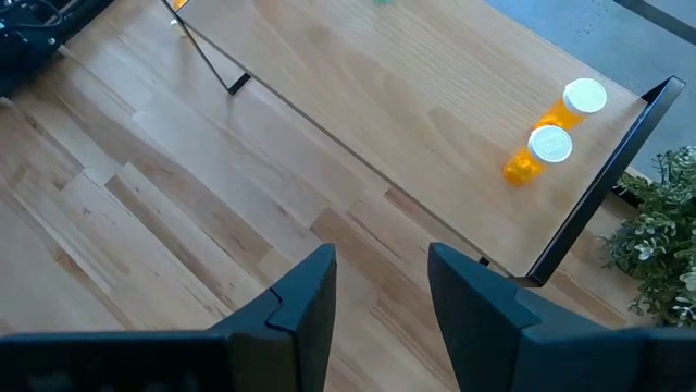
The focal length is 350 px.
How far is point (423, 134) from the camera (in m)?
0.305
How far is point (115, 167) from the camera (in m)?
0.468
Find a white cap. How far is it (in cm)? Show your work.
Position in the image: (549, 145)
Opposite edges: (527, 144), (571, 144)
Apparent size = 571 - 527 = 44 px
True size ~ 2.8 cm
Depth = focal length * true size / apparent size = 350 * 2.8 / 44 = 22.3 cm
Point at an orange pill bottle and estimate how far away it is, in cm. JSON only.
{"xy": [581, 101], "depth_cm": 24.2}
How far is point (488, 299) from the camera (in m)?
0.070
